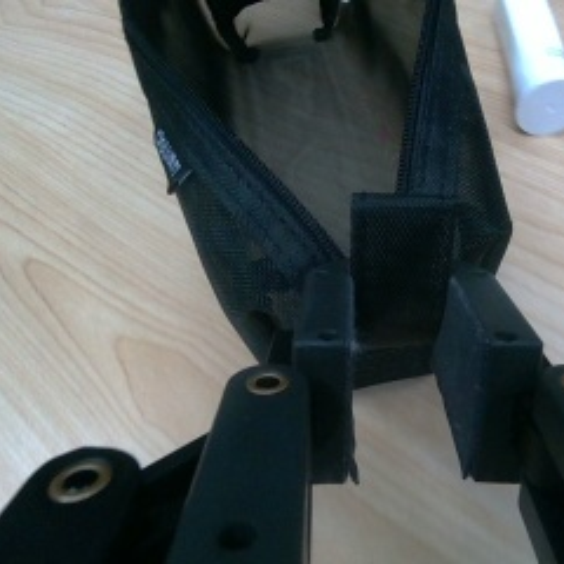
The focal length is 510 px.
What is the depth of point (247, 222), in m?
0.096
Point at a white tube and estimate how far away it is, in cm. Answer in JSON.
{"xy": [551, 92], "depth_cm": 19.6}
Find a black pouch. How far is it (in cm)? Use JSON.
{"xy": [323, 142], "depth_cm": 21.6}
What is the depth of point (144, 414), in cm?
15.9
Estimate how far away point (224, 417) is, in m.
0.064
